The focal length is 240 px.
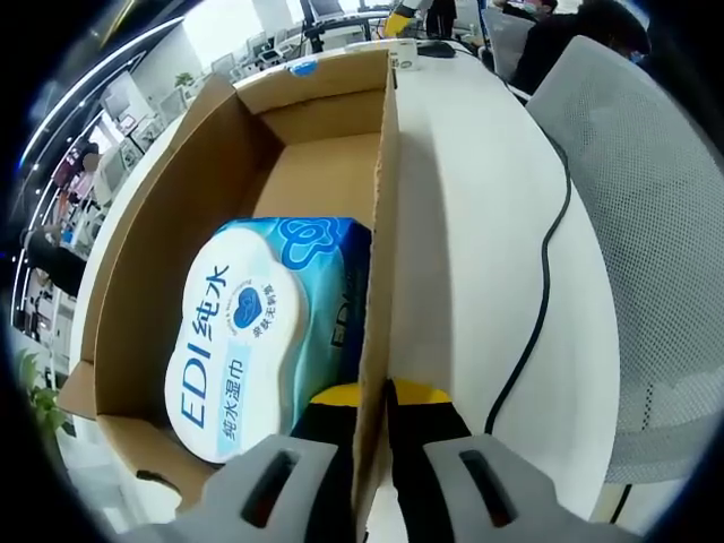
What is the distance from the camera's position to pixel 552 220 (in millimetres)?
145

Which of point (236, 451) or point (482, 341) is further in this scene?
point (482, 341)

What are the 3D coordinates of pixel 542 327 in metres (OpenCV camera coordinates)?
(0.101, 0.031, 0.117)

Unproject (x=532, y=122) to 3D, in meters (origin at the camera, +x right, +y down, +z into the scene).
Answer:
(0.190, -0.186, 0.200)

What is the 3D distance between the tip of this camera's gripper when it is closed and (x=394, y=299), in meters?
0.04

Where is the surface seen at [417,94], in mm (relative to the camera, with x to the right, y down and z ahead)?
(54, -234, 241)

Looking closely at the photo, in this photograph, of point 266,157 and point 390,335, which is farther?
point 266,157

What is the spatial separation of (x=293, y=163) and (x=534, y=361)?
25.4 centimetres

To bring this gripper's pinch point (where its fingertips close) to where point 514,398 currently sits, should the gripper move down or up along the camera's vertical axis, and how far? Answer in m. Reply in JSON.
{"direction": "down", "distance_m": 0.018}

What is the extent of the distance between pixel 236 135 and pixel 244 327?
0.625 ft

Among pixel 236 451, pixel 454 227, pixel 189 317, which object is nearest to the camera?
pixel 236 451

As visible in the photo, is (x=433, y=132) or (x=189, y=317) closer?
(x=189, y=317)

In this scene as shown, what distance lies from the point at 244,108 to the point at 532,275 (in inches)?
11.18

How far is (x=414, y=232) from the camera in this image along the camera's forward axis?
0.15 meters

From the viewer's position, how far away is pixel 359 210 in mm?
167

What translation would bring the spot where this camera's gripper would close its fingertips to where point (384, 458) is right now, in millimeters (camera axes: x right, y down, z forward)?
(7, 48, -23)

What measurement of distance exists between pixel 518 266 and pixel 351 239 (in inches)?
4.24

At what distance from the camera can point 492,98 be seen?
227 mm

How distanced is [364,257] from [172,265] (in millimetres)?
133

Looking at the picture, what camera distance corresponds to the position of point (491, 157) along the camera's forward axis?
17.7 centimetres

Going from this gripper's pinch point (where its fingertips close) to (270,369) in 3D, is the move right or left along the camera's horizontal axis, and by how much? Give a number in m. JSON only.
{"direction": "left", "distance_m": 0.033}

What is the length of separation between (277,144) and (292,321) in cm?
22.5

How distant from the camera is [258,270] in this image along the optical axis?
87 mm

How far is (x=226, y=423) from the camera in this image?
65mm

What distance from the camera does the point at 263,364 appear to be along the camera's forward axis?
72mm

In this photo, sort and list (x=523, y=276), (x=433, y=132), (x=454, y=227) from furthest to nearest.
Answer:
(x=433, y=132)
(x=454, y=227)
(x=523, y=276)

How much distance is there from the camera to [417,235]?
0.503ft
